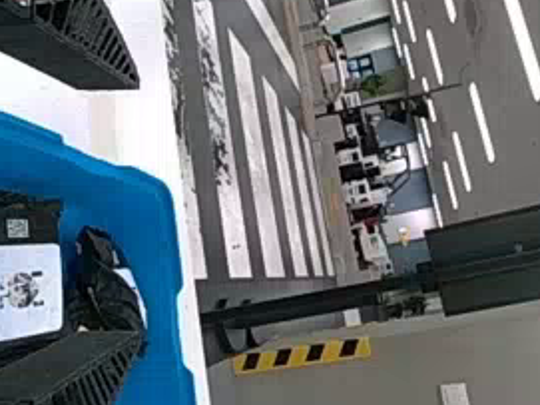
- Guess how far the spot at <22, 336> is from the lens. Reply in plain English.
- The spot at <22, 336> lies at roughly 33 centimeters from the camera.
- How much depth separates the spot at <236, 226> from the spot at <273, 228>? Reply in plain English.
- The spot at <273, 228> is more remote from the camera than the spot at <236, 226> by 85 centimeters.
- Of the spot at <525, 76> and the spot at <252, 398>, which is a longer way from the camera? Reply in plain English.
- Between the spot at <525, 76> and the spot at <252, 398>, the one lying at greater depth is the spot at <525, 76>.
